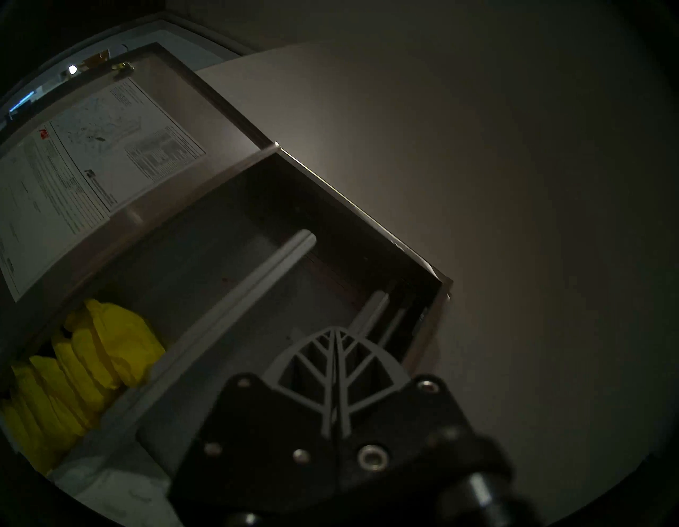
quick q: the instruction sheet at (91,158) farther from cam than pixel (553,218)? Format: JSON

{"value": false}

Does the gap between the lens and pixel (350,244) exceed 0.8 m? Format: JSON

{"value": false}

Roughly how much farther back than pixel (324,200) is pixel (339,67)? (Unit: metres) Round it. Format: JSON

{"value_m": 0.29}

